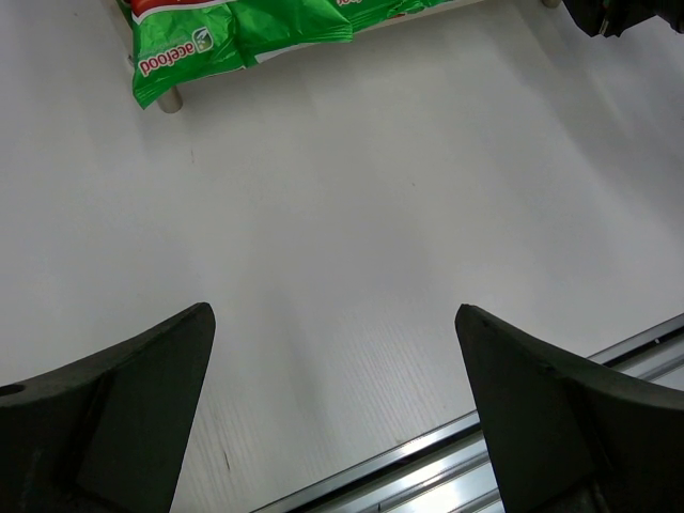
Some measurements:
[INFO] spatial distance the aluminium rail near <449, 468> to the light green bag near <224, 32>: 40 centimetres
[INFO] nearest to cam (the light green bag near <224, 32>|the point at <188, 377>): the point at <188, 377>
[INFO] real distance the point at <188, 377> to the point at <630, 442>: 11 centimetres
